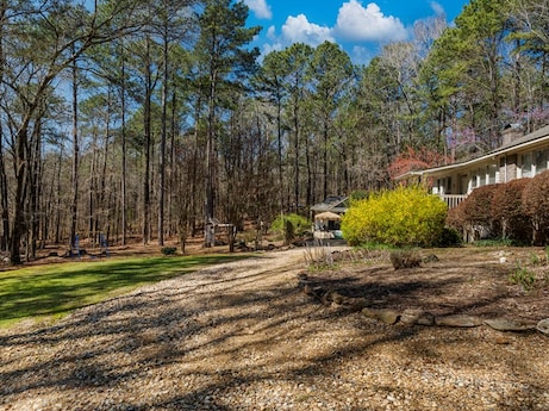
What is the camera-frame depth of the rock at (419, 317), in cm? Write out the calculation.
Edge pixels: (400, 316), (434, 319)
Real size parallel to the image plane ≈ 35.8 cm
Apparent size = √((434 - 400)² + (319 - 316)²) = 34 px
Focal length ≈ 340 px
Distance = focal length × real size / apparent size = 340 × 35.8 / 34 = 358.0 cm
